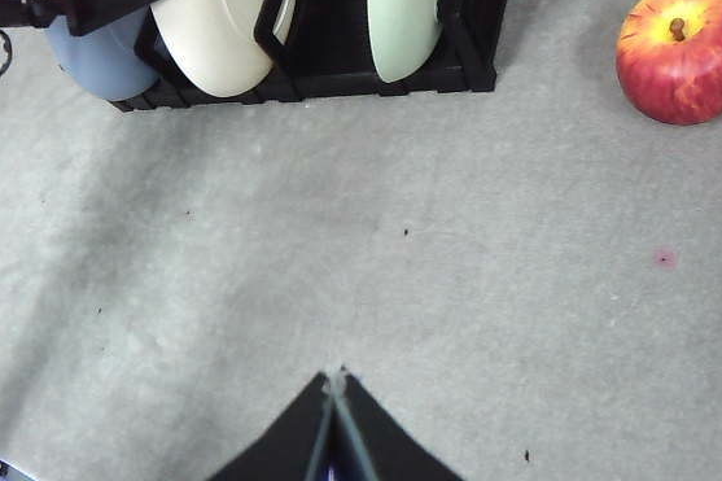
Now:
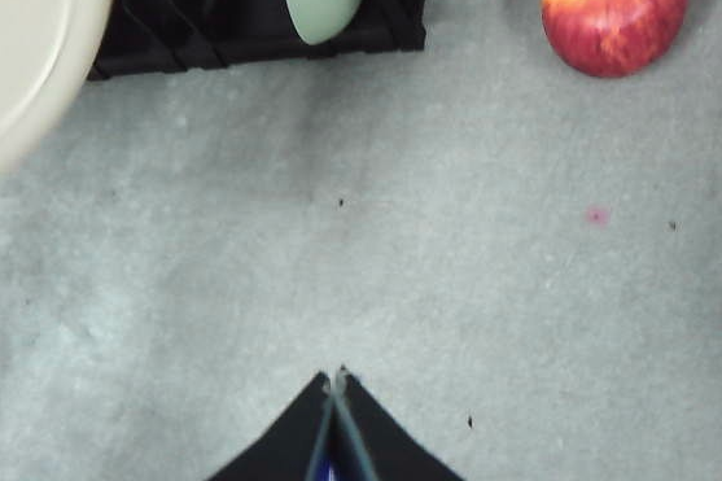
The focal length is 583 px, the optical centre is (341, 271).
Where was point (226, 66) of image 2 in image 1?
[301, 100]
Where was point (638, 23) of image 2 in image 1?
[713, 74]
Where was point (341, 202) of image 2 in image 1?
[406, 232]
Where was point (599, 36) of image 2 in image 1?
[673, 85]
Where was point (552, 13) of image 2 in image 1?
[627, 61]
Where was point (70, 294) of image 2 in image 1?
[141, 306]
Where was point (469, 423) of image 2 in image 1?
[526, 457]
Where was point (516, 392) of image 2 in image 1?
[575, 428]
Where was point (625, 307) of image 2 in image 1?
[691, 351]
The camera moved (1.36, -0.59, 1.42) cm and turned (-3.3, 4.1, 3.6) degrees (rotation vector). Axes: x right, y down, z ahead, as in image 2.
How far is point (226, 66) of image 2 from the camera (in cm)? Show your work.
Same point in image 1: (301, 100)
Lens distortion: small
Corrected for the turn = (301, 100) rotated by (3.3, -4.1, -3.6) degrees = (246, 66)
Disparity in x = 246 − 226 = 20 px
Pixels from centre = 246 − 341 = -95 px
Depth = (focal length × move right − pixels from centre × move ahead) / disparity = (583 × 1.36 − (-95) × 1.42) / 20 = (792.88 − (-134.9)) / 20 = 927.78 / 20 = 46.4 cm
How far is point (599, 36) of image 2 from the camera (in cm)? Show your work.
Same point in image 1: (673, 85)
Lens distortion: small
Corrected for the turn = (673, 85) rotated by (3.3, -4.1, -3.6) degrees = (613, 36)
Disparity in x = 613 − 599 = 14 px
Pixels from centre = 613 − 341 = 272 px
Depth = (focal length × move right − pixels from centre × move ahead) / disparity = (583 × 1.36 − 272 × 1.42) / 14 = (792.88 − 386.24) / 14 = 406.64 / 14 = 29.0 cm
